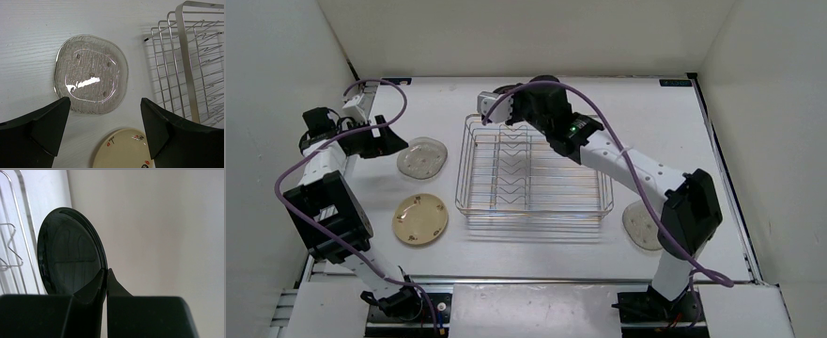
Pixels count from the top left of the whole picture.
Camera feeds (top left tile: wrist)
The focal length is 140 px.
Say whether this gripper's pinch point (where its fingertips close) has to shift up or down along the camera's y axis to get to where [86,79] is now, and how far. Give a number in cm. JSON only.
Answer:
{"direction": "up", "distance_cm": 2.8}

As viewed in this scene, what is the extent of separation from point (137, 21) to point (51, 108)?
0.30 metres

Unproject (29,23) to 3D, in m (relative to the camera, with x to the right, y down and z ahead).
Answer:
(-0.133, -0.103, 0.227)

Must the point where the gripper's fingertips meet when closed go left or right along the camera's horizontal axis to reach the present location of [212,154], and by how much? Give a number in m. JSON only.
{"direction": "right", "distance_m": 0.043}

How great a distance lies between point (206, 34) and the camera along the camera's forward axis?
0.47 m

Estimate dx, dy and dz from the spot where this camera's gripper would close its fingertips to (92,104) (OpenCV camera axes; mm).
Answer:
(-27, 20, 114)

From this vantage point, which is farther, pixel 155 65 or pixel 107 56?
pixel 155 65

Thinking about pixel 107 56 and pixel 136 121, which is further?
pixel 136 121

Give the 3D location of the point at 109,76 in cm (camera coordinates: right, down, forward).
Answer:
(0.1, -1.8, 28.8)

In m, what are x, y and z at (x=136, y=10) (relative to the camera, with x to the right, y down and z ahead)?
(0.066, -0.182, 0.331)

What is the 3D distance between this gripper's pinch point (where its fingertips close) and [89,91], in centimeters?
12.3

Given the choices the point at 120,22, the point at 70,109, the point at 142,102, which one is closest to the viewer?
the point at 142,102

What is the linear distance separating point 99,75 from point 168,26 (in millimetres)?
165

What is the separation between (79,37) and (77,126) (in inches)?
6.50

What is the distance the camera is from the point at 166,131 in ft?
0.27

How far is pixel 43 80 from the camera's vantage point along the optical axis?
9.20 inches

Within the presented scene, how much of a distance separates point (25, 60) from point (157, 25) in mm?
321

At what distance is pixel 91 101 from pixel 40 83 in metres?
0.10

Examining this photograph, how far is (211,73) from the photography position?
47.1 centimetres

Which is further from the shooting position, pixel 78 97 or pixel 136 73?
pixel 136 73

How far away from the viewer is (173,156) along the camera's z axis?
0.240ft

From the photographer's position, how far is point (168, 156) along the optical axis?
0.256ft

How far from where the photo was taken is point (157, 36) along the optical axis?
360mm

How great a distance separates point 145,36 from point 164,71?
10.7cm

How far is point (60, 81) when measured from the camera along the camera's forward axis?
9.62 inches

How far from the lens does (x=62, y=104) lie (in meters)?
0.13

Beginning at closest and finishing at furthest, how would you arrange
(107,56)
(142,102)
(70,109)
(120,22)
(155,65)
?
1. (142,102)
2. (70,109)
3. (107,56)
4. (120,22)
5. (155,65)
